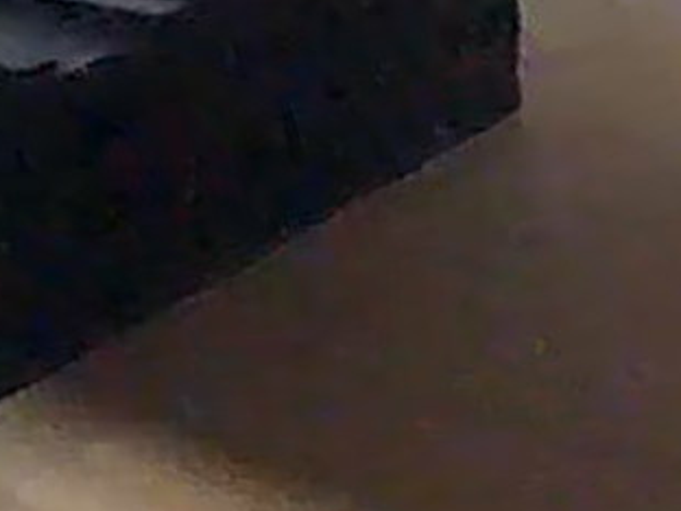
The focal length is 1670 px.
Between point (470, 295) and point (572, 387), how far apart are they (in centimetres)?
8.2

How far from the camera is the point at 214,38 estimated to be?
0.968 metres

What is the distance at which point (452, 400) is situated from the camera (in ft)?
3.123

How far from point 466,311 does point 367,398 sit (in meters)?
0.100

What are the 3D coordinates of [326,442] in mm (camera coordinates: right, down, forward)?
(-8, 99, 895)

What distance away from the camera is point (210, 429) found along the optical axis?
0.864m

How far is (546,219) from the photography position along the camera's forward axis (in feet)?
3.458

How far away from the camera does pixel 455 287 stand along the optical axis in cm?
101.4

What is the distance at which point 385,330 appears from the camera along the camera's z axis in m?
0.978

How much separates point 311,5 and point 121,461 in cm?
35.9

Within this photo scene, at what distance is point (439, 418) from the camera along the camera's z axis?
37.12 inches

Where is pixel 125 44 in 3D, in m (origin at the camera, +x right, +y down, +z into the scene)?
(-0.117, -0.115, 0.911)

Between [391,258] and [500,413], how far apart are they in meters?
0.122

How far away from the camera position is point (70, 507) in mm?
719

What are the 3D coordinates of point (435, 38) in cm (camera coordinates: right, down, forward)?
(5.7, -13.4, 106.2)

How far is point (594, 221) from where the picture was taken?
3.474ft

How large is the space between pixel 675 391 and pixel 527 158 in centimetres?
17.9
